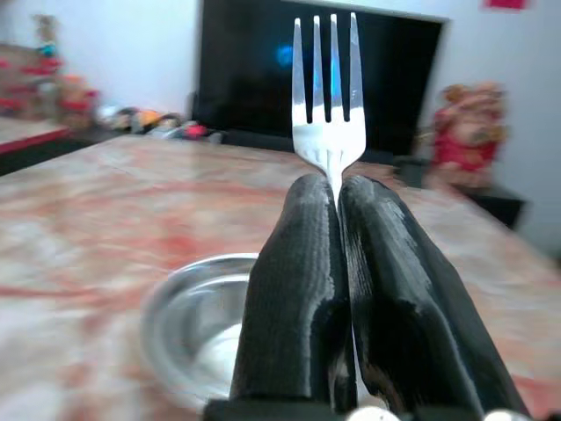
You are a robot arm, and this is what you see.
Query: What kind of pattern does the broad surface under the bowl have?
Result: Marbled, with reddish streaks on a pale background
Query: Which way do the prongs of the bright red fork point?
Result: The fork is silver rather than red, and its prongs point up.
Query: depth from camera for the upright fork at x=330, y=139
Measure in centimetres. Round it. Write numbers in words.
Result: Eleven centimetres
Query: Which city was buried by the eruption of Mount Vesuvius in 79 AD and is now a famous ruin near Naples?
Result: It was Pompeii, a Roman city.
Query: If I'm looking through this camera, how far away is the point at x=204, y=378? Measure in centimetres. Round it. Write numbers in words.
Result: Twenty-three centimetres
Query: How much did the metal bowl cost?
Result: I can't tell what the bowl cost from a photo.
